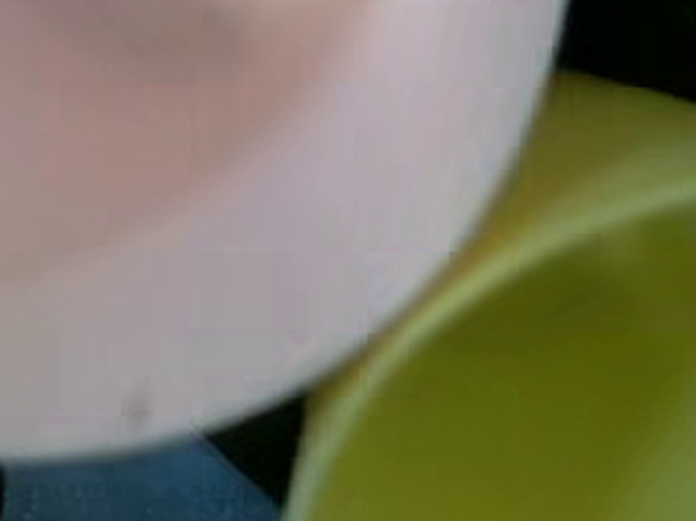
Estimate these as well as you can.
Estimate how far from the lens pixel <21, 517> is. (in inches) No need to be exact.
7 inches.

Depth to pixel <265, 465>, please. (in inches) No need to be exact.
7 inches.

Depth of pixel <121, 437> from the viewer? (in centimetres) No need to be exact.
7 centimetres.

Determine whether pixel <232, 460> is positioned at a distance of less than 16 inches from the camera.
Yes.

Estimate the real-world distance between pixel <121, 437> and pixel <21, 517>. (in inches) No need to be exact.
5 inches.

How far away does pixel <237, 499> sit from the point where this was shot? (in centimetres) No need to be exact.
17 centimetres.

